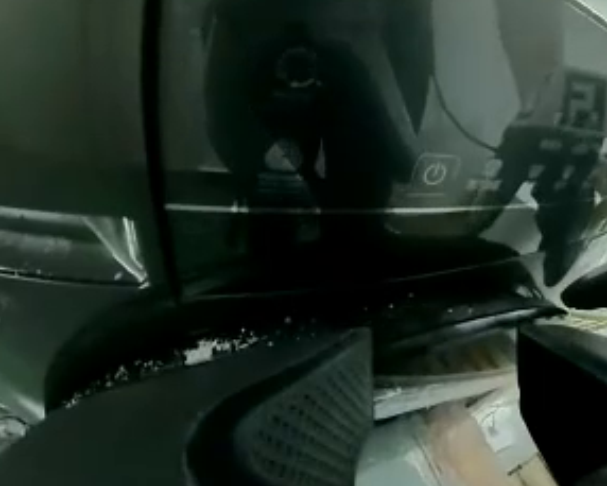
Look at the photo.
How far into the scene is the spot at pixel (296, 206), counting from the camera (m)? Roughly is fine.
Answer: 0.11 m.
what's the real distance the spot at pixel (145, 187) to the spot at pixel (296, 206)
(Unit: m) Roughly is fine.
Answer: 0.05 m.
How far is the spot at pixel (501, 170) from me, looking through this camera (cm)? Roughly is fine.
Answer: 11 cm.
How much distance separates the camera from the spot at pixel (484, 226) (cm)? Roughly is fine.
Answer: 13 cm.
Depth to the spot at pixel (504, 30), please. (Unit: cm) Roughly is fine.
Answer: 7 cm.
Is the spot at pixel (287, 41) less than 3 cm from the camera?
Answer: No.
